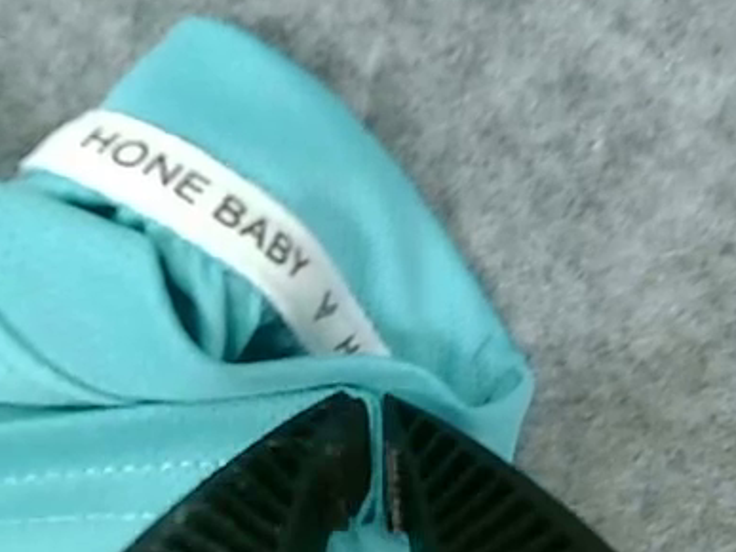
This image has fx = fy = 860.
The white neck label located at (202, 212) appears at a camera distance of 11.3 cm.
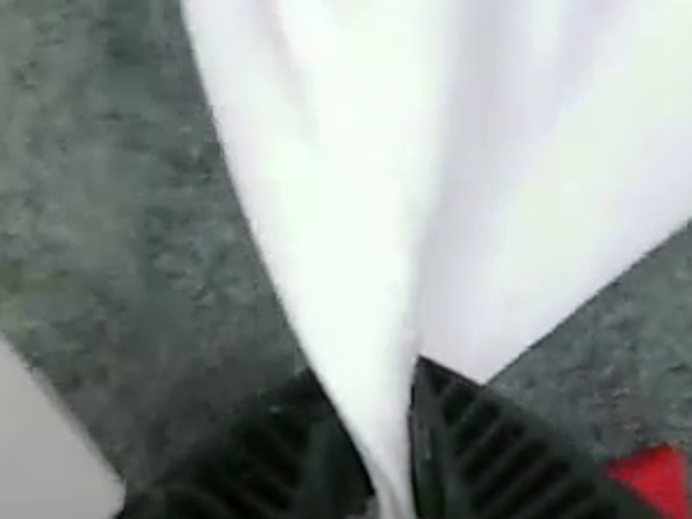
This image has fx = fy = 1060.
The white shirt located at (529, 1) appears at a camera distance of 17.6 cm.
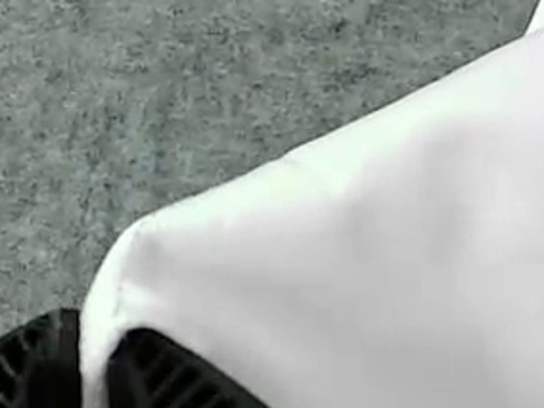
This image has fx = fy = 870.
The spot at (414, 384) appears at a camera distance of 16.2 cm.
